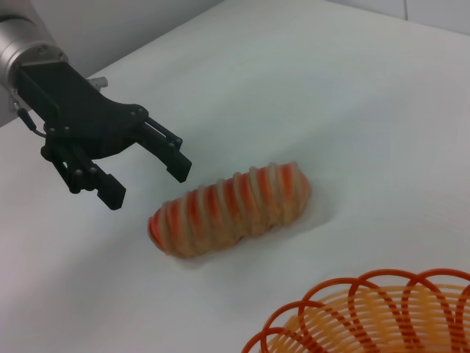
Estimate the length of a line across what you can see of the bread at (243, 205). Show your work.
Real size ≈ 14.2 cm
Edges: (152, 239), (308, 182)
Apparent size = √((308 - 152)² + (239 - 182)²) = 166 px
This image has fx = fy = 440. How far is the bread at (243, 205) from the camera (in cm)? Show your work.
Depth = focal length · real size / apparent size = 440 · 14.2 / 166 = 37.6 cm
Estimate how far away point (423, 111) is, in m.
0.426
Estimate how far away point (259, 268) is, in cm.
35.4
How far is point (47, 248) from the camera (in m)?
0.472
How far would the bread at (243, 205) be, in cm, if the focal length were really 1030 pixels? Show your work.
Depth = focal length · real size / apparent size = 1030 · 14.2 / 166 = 88.1 cm
